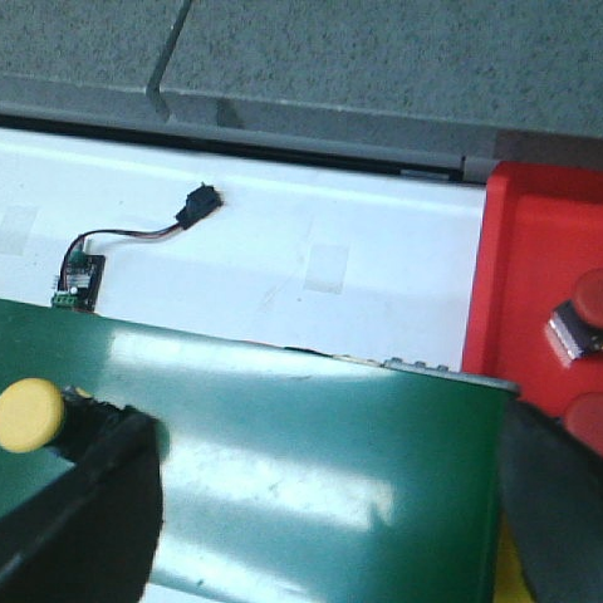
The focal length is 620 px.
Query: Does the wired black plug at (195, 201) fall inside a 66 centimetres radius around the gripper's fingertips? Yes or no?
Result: Yes
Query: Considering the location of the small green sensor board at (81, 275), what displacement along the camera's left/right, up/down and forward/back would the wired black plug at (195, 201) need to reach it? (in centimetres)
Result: left 9.1; down 6.1; back 0.6
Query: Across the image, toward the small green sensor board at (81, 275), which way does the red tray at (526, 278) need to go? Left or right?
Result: left
